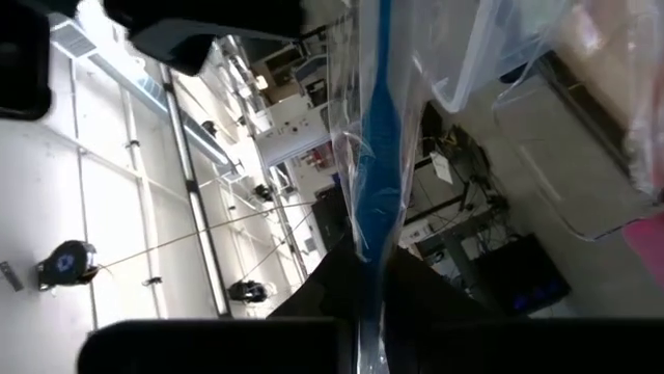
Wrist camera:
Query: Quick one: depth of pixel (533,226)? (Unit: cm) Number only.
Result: 240
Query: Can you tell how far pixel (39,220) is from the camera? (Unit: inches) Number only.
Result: 88
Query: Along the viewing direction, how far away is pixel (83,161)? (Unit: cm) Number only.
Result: 284
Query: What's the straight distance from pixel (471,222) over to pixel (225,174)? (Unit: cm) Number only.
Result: 332
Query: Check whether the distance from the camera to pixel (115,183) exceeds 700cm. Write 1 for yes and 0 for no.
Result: 0
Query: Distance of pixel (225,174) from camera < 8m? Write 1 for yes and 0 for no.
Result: 1
